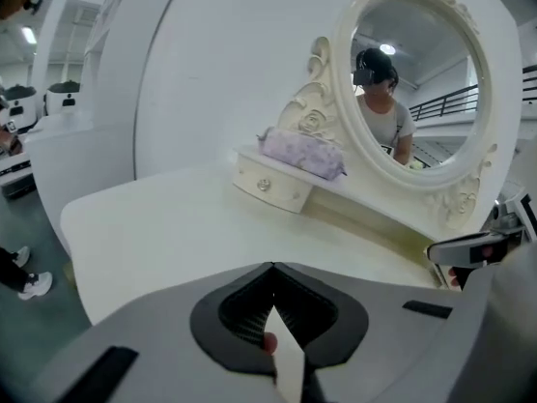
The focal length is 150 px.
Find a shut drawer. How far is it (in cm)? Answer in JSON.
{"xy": [271, 187], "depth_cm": 28.8}
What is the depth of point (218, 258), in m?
0.16
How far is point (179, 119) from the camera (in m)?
0.49
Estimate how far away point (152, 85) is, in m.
0.49
